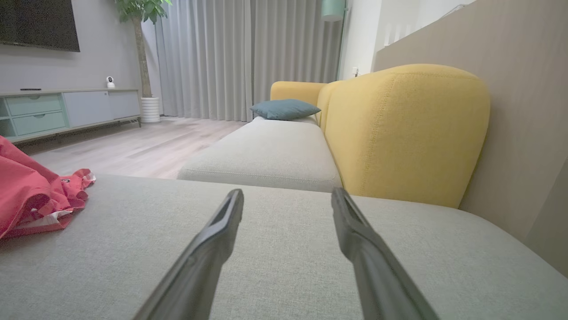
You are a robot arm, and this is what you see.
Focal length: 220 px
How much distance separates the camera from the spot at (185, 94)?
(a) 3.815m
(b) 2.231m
(a)
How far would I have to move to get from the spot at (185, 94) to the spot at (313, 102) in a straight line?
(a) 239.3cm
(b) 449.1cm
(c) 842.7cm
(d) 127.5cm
(a)
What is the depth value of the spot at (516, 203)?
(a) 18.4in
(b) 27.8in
(a)
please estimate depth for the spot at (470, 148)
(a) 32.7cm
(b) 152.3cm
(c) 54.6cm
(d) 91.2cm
(c)
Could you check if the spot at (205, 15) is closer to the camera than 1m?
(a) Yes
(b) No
(b)
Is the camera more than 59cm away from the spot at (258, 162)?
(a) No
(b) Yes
(b)
